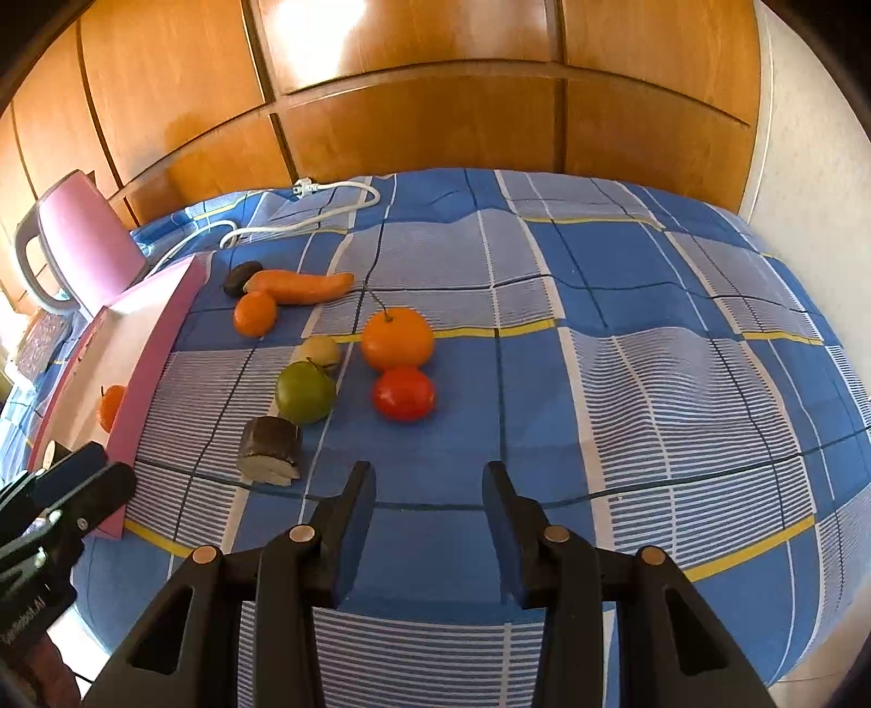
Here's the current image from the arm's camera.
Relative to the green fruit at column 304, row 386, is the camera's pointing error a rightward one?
yes
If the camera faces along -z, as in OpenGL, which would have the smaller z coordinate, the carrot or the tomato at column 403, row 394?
the carrot
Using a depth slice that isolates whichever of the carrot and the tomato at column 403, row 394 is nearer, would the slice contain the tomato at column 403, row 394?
yes
